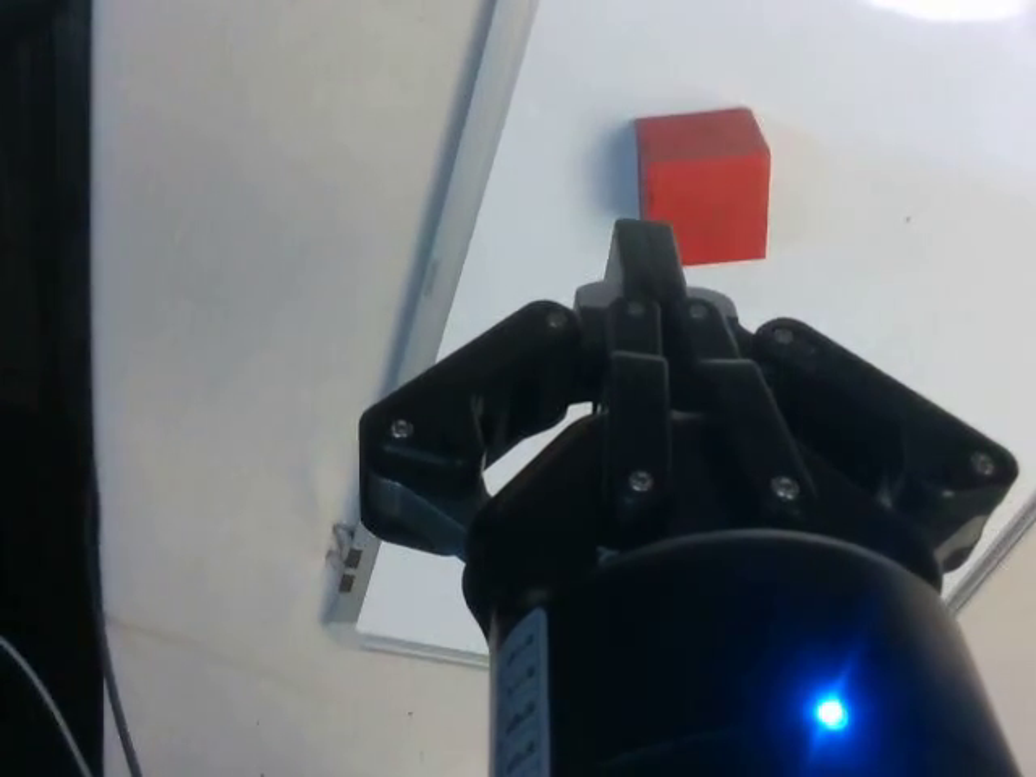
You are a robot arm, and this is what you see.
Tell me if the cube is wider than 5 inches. No
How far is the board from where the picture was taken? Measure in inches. 18.8 inches
